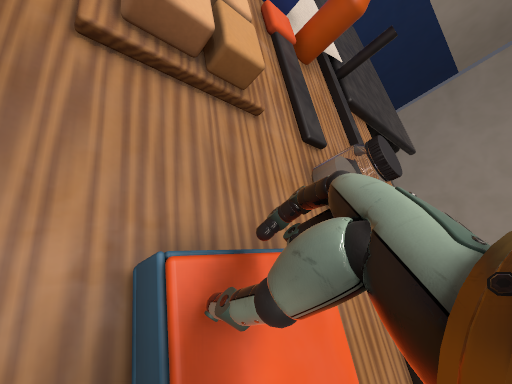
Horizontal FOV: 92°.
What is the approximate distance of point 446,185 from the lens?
3458 millimetres

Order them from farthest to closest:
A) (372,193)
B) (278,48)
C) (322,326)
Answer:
(278,48), (322,326), (372,193)

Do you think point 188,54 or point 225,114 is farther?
point 225,114

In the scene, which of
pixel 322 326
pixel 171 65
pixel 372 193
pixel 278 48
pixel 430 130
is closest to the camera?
pixel 372 193

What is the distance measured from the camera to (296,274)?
0.260 feet

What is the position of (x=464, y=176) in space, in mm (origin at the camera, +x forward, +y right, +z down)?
(3327, 2795, -208)

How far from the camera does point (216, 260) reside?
0.154 m

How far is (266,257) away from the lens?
0.184 meters

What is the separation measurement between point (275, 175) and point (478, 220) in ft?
13.151

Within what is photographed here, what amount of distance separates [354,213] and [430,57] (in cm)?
407.0

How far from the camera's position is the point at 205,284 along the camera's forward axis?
143 mm

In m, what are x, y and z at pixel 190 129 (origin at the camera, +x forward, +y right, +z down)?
(0.262, -0.069, -0.066)

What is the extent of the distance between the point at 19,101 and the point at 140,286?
0.148 m

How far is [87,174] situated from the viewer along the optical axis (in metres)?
0.176

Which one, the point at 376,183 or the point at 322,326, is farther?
the point at 322,326

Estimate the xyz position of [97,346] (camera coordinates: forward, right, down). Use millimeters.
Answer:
(143, -91, 89)

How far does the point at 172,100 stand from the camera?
0.261m

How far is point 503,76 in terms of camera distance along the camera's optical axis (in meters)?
3.178

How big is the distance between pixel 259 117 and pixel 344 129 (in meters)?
0.325

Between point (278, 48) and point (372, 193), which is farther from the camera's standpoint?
point (278, 48)

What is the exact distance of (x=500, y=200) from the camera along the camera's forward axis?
3042 mm

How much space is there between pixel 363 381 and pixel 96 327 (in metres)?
0.291

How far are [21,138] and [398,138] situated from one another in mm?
1022
